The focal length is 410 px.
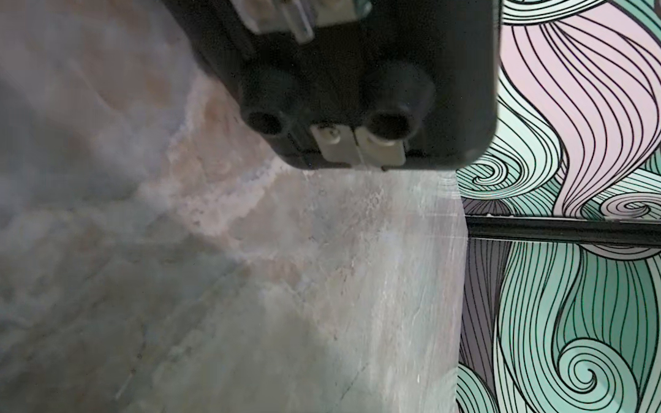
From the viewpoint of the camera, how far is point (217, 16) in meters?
0.08

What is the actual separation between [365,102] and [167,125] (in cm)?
4.4

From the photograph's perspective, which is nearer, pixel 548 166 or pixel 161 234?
pixel 161 234

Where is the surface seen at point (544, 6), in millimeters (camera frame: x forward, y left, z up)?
(373, -193, 169)

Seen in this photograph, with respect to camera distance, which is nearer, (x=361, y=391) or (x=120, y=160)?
(x=120, y=160)

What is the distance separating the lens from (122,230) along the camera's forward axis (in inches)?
3.21

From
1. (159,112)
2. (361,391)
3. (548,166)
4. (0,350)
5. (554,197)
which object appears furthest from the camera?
(554,197)

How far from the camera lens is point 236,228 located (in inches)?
4.51

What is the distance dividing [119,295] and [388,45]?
0.227 ft

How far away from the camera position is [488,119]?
3.75 inches

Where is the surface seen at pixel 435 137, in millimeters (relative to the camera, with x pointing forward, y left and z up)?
(98, -25, 15)

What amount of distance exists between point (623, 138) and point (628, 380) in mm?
353

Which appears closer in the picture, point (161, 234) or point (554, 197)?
point (161, 234)

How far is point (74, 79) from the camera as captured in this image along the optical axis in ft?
0.23

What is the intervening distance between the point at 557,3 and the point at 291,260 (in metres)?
0.36

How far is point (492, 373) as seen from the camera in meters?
0.68

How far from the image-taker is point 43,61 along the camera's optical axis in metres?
0.07

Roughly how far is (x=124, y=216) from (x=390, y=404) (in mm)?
237

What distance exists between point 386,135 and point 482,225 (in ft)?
2.33

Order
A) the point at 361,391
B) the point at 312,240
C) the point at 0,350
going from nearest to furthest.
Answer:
the point at 0,350
the point at 312,240
the point at 361,391

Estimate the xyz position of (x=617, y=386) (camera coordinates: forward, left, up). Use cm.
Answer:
(62.0, -43.4, -25.6)

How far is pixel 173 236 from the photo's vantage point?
0.09 metres

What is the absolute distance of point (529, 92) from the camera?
18.48 inches
